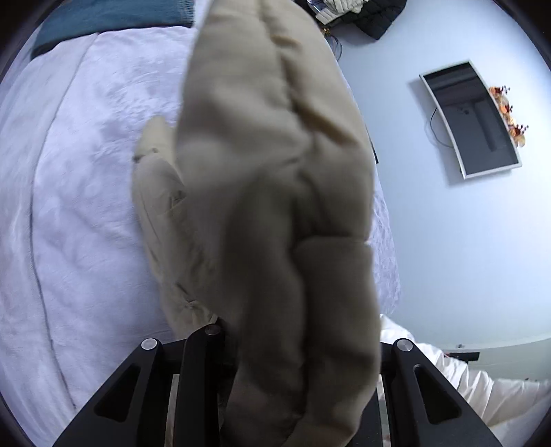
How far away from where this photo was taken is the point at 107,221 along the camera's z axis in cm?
20.2

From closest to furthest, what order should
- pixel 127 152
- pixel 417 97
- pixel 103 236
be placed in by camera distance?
1. pixel 103 236
2. pixel 127 152
3. pixel 417 97

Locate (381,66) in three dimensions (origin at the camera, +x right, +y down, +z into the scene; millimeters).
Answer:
(844, -1371, 1155)

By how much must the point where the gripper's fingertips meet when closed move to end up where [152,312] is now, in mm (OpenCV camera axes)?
(-168, 70, 107)

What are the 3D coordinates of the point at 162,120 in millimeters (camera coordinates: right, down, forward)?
(-187, -185, 271)

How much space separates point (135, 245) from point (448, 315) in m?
1.675

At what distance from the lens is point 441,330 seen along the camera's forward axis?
1057mm

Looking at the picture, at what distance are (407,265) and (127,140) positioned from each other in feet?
5.158

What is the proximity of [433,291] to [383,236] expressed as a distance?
0.955m

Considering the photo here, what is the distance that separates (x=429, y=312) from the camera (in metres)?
1.138

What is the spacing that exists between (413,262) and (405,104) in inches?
45.16

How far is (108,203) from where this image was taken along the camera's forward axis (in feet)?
0.662

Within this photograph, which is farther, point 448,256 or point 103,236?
point 448,256

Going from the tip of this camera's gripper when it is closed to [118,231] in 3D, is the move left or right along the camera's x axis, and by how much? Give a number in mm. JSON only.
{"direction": "left", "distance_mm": 204}

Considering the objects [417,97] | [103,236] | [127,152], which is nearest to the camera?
[103,236]

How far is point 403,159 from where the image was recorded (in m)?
1.215

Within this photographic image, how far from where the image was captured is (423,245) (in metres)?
1.177

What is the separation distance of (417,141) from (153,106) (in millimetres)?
1501

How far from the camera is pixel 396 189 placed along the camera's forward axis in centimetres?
128.3

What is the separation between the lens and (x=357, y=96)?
1.375m

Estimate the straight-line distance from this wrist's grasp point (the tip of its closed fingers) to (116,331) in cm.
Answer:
24.5

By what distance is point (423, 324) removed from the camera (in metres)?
1.167

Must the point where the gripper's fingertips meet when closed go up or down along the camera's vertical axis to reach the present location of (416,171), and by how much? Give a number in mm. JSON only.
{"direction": "up", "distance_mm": 462}

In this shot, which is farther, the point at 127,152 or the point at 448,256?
the point at 448,256

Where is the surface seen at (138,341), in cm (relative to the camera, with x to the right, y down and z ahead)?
(-19.1, 14.7, 21.9)

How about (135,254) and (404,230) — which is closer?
(135,254)

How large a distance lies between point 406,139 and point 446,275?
0.964m
